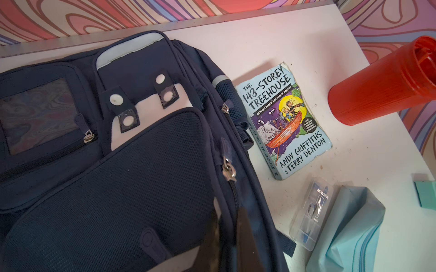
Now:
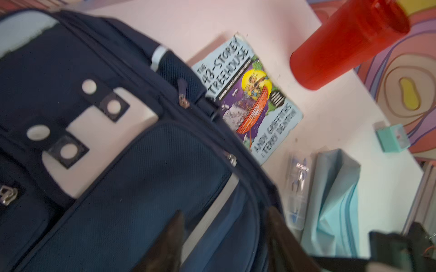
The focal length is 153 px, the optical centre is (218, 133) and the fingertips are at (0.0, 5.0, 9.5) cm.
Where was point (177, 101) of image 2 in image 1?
[219, 106]
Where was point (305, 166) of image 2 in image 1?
[326, 193]
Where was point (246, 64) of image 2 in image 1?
[286, 90]
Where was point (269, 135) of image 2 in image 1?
[295, 156]
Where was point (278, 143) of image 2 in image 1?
[302, 165]
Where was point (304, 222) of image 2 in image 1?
[315, 245]
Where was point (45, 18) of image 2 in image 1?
[159, 36]
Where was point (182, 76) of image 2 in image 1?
[230, 98]
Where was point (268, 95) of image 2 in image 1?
[301, 121]
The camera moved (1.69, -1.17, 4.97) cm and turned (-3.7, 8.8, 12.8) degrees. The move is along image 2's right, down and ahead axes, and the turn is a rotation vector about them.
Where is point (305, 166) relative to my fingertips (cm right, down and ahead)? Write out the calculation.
In image 1: (326, 193)
Lens distortion: small
Without the rotation = (326, 193) rotated by (3.7, -8.8, -12.8) degrees = (301, 157)
Disparity in y = 157 − 166 = -9 px, too small to triangulate
Estimated depth ≈ 29.3 cm
Right of the camera ≈ 16.8 cm
Down from the camera ≈ 5.8 cm
From the fingertips = (right, down, depth) − fingertips = (16.8, 5.8, 29.3) − (0.0, 5.0, 9.5) = (16.8, 0.8, 19.8) cm
Between the fingers? no
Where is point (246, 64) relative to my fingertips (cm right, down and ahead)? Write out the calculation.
In image 1: (286, 90)
Lens distortion: small
Without the rotation = (286, 90) rotated by (3.7, -8.8, -12.8) degrees = (249, 70)
Disparity in y = 70 − 64 = 6 px, too small to triangulate
Estimated depth ≈ 28.5 cm
Right of the camera ≈ 5.2 cm
Down from the camera ≈ -12.1 cm
From the fingertips = (right, down, depth) − fingertips = (5.2, -12.1, 28.5) − (0.0, 5.0, 9.5) = (5.2, -17.1, 19.0) cm
Between the fingers? no
